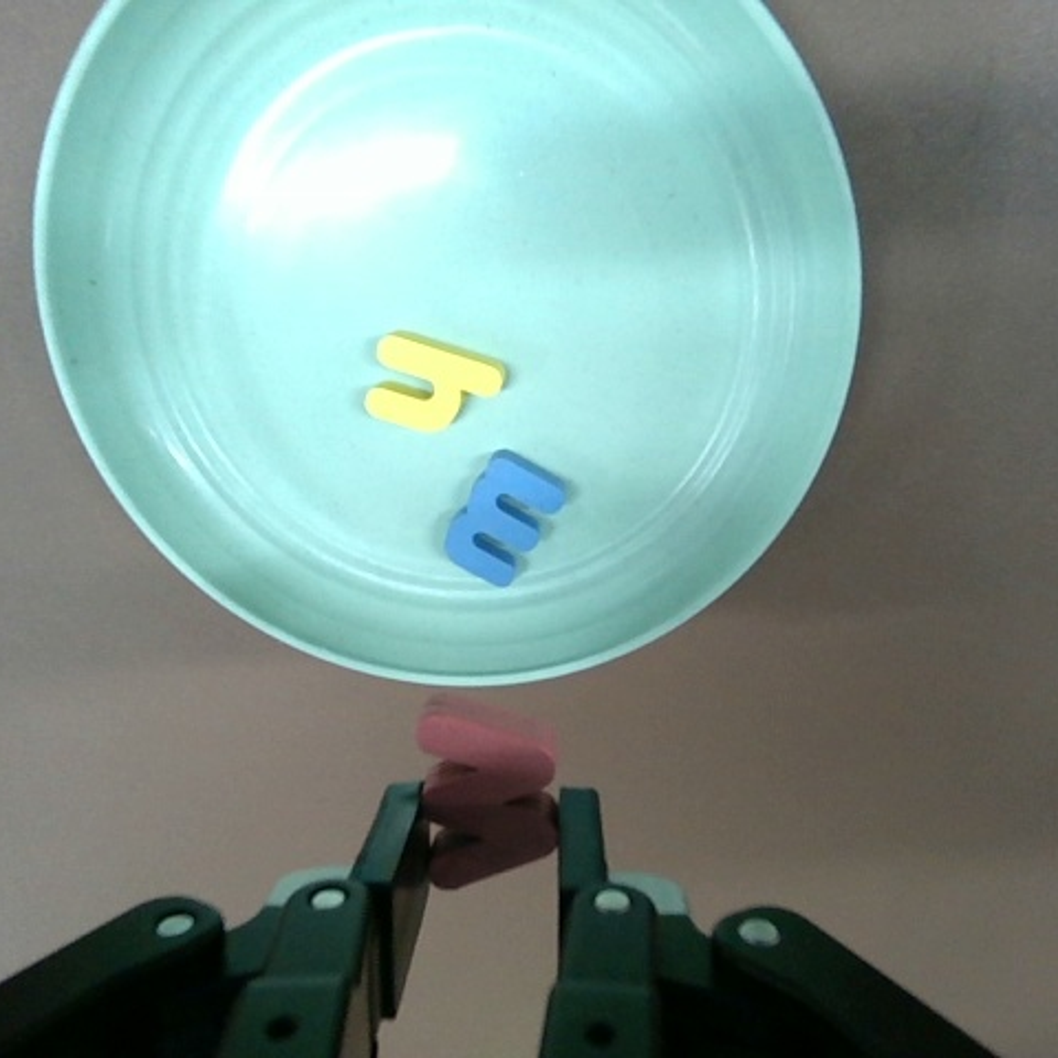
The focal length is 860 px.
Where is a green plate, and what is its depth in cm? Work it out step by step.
Position in the image: (585, 192)
Endpoints: (49, 342), (854, 342)
Size in pixels = 854 − 49 = 805 px
Physical size ≈ 19.8 cm
Distance from the camera = focal length × physical size / size in pixels = 860 × 19.8 / 805 = 21.2 cm
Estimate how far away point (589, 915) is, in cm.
11.5
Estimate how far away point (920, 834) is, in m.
0.302
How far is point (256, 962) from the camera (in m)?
0.109
